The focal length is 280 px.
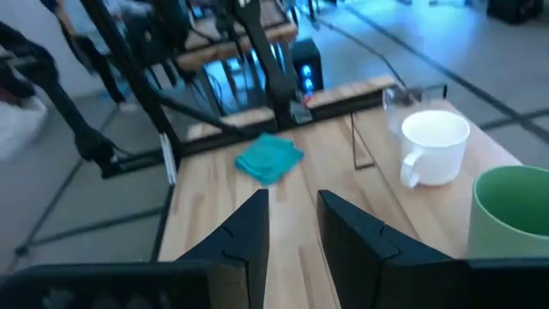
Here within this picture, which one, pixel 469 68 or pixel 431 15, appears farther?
pixel 431 15

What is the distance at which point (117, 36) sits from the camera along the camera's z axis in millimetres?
672

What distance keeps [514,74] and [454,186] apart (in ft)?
8.783

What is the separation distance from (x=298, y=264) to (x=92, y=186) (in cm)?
246.2

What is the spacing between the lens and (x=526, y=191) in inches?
11.09

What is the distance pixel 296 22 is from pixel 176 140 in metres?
1.319

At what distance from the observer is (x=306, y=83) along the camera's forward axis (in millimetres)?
2356

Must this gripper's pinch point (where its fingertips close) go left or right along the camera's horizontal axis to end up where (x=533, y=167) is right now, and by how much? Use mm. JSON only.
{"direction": "right", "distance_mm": 246}

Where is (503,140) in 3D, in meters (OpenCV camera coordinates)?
(1.510, -0.089, 1.797)

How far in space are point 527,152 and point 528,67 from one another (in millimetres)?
1155

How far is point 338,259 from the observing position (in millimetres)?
86

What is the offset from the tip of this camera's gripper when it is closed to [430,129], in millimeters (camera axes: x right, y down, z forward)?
(219, -55, 293)

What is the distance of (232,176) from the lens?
793 millimetres

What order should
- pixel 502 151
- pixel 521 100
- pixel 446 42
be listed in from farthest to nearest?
pixel 446 42 > pixel 521 100 > pixel 502 151

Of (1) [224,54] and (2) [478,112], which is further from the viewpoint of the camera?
(2) [478,112]

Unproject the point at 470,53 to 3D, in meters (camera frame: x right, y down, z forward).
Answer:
(1.959, -0.992, 2.727)

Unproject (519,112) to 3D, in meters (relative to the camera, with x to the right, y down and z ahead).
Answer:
(1.761, -0.299, 1.965)

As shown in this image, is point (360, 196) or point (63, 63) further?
point (63, 63)

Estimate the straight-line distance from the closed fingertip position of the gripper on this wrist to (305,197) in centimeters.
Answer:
57.4

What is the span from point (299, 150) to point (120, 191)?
6.533ft

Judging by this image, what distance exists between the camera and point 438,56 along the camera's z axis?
282.6 centimetres

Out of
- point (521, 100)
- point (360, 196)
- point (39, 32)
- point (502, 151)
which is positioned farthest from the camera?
point (39, 32)

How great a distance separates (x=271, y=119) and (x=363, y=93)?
321 mm

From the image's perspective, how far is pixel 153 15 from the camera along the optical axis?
1.912 metres

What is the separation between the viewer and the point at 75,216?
2.149 meters

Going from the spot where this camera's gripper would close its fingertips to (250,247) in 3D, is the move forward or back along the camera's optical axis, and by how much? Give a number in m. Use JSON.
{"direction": "back", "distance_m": 0.047}

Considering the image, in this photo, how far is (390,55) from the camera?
307.0 cm
